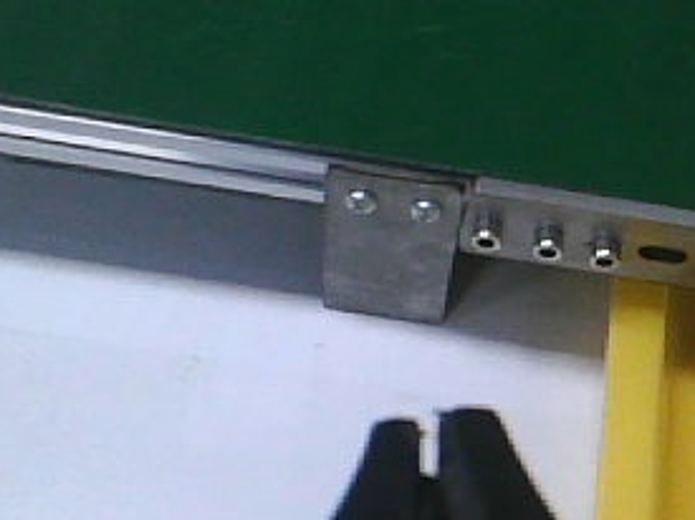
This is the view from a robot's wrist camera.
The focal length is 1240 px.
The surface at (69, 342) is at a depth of 340 mm.
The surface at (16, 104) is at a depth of 291 mm.
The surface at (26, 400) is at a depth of 332 mm.
